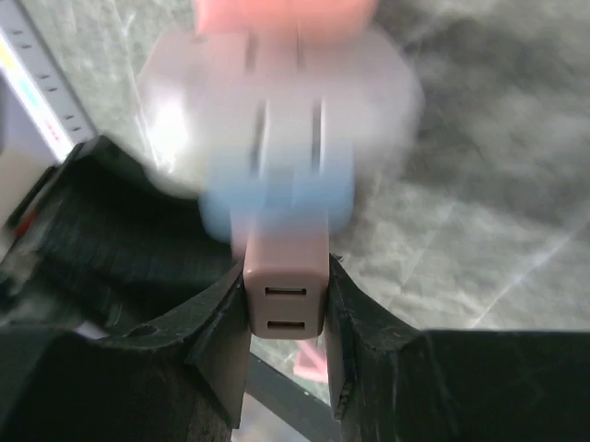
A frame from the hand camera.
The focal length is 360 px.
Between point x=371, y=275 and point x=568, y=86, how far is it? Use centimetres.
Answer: Roughly 13.8 cm.
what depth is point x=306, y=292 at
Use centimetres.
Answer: Maybe 10.1 cm.
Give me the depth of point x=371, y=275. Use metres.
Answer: I'd estimate 0.219 m.
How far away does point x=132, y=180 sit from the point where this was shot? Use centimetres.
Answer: It's roughly 17.7 cm from the lens.
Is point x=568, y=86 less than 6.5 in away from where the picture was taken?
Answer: Yes.
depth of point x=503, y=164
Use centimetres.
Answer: Maybe 13.5 cm.
